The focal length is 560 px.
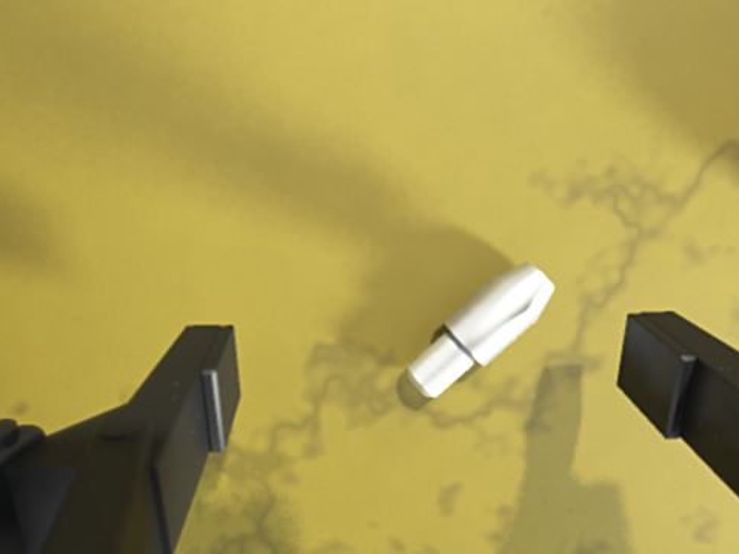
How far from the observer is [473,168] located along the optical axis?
12.7 cm

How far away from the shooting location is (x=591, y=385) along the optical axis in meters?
0.14

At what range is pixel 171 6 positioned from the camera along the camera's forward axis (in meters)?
0.12

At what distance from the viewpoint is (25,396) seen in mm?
129

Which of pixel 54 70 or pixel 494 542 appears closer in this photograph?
pixel 54 70

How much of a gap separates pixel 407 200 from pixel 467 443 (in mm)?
61

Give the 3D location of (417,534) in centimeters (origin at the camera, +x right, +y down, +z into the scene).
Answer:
(1.2, 6.4, 14.1)

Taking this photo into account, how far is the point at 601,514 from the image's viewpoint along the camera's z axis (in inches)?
5.65

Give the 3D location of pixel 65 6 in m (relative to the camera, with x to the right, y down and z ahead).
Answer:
(-0.064, -0.057, 0.116)

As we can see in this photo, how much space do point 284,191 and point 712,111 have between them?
9.6 cm

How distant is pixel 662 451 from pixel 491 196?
3.00 inches

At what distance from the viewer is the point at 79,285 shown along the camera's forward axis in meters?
0.13

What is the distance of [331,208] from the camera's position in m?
0.13

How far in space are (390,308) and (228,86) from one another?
0.06 m

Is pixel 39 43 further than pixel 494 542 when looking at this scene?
No

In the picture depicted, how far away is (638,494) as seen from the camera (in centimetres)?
14.3
